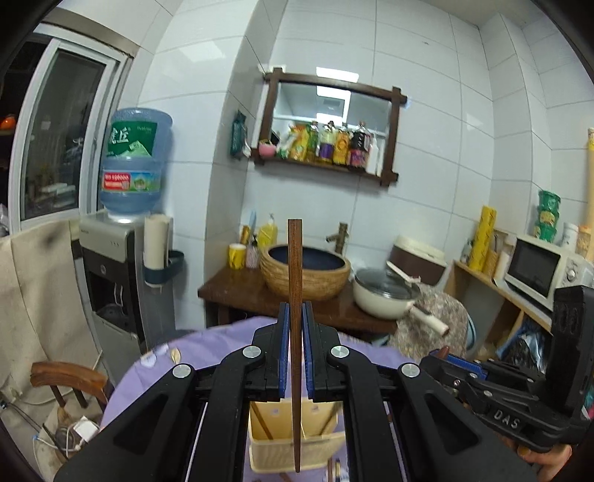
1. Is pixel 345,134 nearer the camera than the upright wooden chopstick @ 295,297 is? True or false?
false
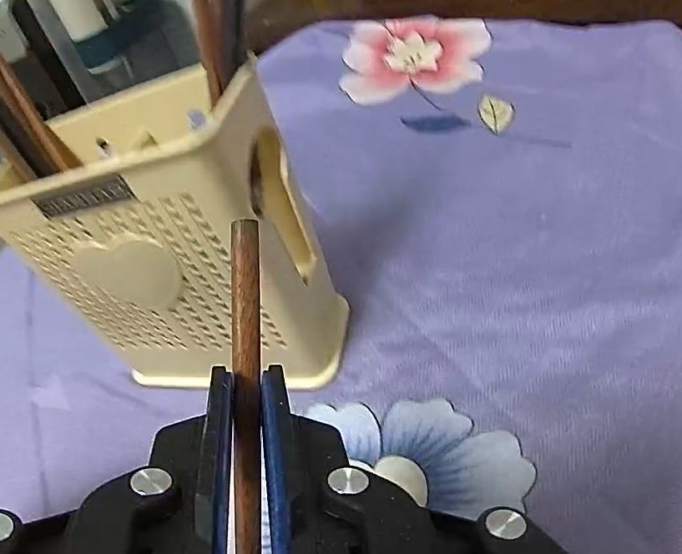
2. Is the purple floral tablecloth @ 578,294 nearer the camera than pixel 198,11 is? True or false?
false
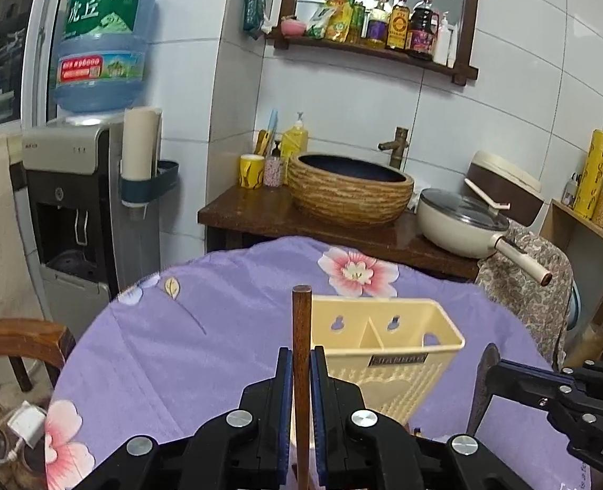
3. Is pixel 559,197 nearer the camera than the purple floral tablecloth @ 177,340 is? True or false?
false
